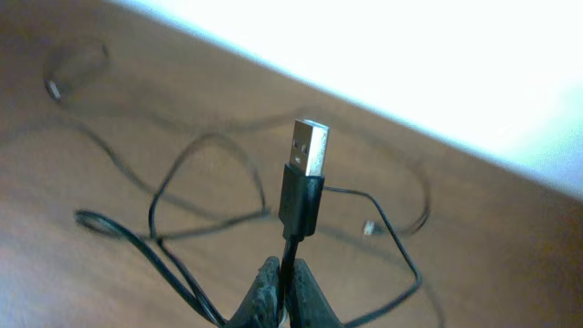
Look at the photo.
please estimate depth for the spot at (33,68)
No need to be exact. -> Approximately 21 inches
i need the depth for the spot at (477,141)
No need to be exact. -> Approximately 22 inches
What's the additional depth of the spot at (187,87) compared with the spot at (36,314)? No need to be exact. -> Approximately 7 inches
